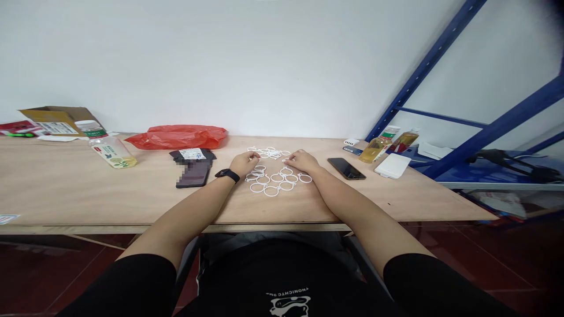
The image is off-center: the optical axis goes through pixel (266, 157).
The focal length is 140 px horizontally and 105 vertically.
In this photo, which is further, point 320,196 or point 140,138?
point 140,138

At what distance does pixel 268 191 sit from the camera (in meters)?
0.405

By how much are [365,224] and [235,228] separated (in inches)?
13.52

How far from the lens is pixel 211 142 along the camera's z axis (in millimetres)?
617

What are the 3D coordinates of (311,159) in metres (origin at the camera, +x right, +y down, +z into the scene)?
(0.157, 0.011, 0.476)

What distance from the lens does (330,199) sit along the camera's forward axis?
33.9 cm

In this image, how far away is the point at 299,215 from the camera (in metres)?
0.339

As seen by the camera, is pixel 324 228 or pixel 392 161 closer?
pixel 324 228

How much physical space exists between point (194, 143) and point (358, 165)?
0.705 m

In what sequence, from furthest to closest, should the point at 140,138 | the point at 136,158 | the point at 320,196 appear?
the point at 140,138, the point at 136,158, the point at 320,196

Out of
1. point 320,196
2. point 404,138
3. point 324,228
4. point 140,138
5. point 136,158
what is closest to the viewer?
point 320,196

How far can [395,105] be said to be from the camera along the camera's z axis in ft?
2.210

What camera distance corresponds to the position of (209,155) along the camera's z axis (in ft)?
1.883

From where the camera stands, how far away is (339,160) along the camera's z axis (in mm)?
590

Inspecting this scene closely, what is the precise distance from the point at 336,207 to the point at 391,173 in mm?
353

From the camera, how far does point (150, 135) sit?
0.547 metres

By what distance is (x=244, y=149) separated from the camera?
64.1 cm

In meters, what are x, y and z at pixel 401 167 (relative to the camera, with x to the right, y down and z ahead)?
(0.524, 0.051, 0.528)

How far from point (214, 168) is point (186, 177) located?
0.099m

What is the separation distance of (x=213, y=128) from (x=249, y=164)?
43.2 cm

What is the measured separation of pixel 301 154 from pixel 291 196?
0.200 metres

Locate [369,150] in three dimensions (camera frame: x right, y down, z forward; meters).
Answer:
(0.450, -0.041, 0.599)

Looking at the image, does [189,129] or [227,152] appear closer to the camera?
[227,152]
